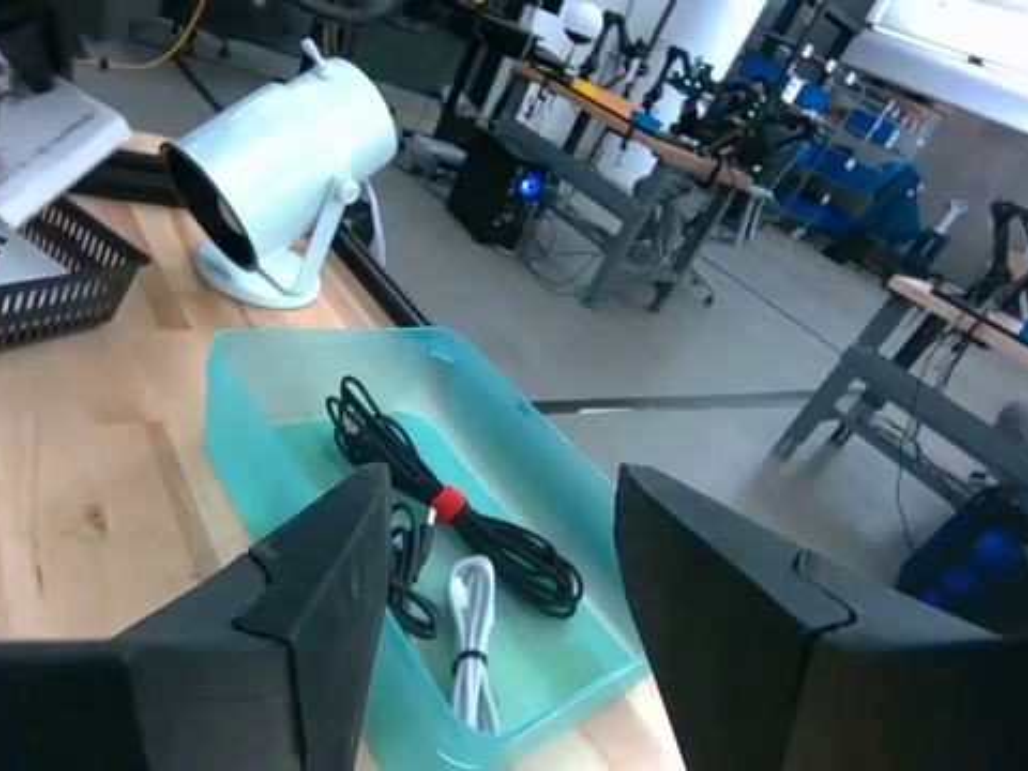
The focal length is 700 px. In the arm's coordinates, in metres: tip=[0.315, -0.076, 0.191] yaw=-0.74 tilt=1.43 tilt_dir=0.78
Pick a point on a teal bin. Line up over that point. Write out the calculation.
Teal bin: at (566, 664)
Where the gripper would land: below the image
Gap right in the image ≈ 0.128 m
Gap up in the image ≈ 0.162 m
Image right, in the arm's axes = (cos(yaw), sin(yaw)) = (cos(-0.74), sin(-0.74)) = (0.738, -0.674)
Image up, in the arm's axes = (-sin(yaw), cos(yaw)) = (0.674, 0.738)
Move = gap right × image right + gap up × image up = 0.128 × (0.738, -0.674) + 0.162 × (0.674, 0.738) = (0.204, 0.033) m
Goal = tip + move = (0.315, -0.076) + (0.204, 0.033) = (0.519, -0.043) m
Distance to move = √(0.204² + 0.033²) = 0.207 m
Lined up to begin with (within 0.02 m)? 0.207 ≥ 0.02, so no
